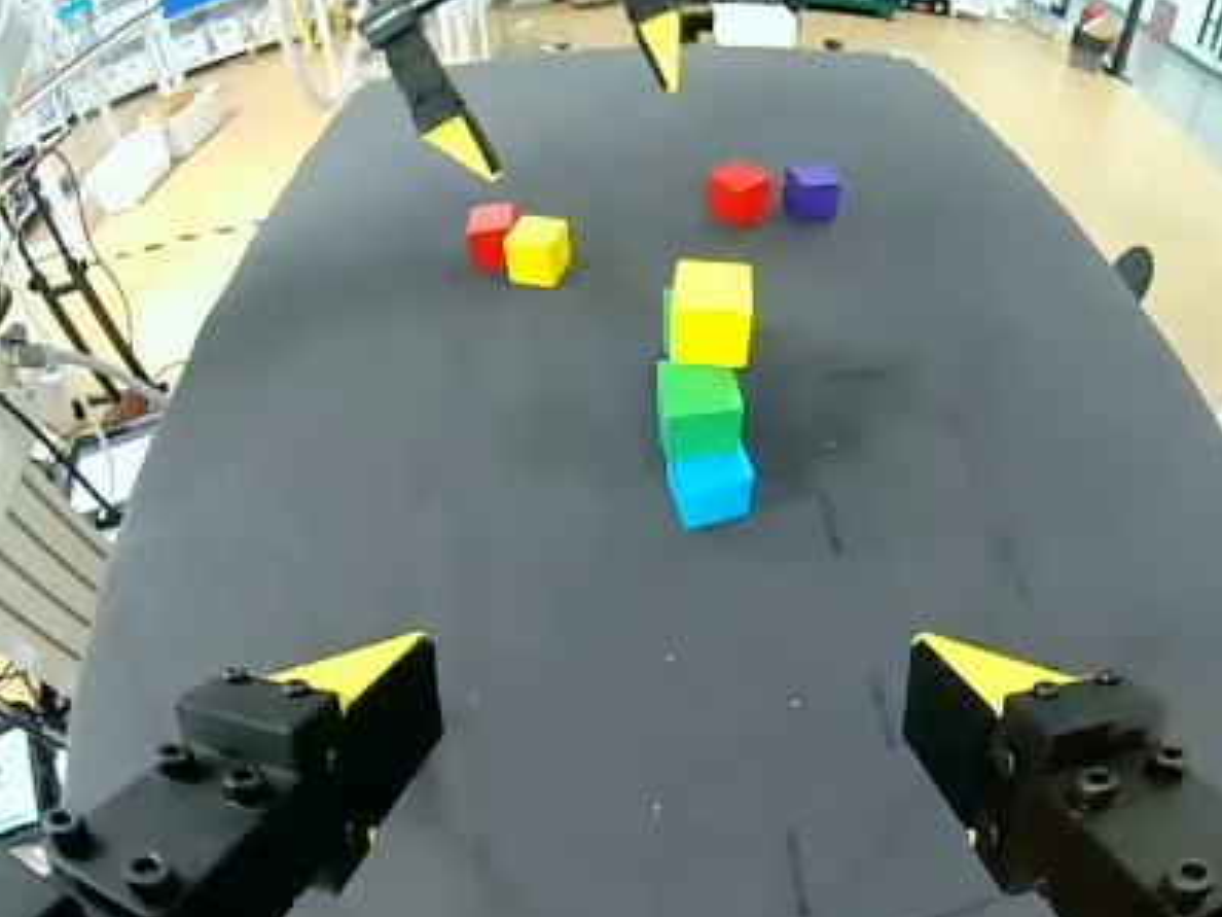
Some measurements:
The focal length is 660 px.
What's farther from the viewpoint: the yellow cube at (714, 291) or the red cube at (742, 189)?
the red cube

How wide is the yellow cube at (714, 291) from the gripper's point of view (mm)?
30 millimetres

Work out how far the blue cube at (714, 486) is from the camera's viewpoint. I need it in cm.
26.4 centimetres

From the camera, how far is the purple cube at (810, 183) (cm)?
42.1 centimetres

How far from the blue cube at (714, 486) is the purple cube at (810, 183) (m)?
0.254 metres

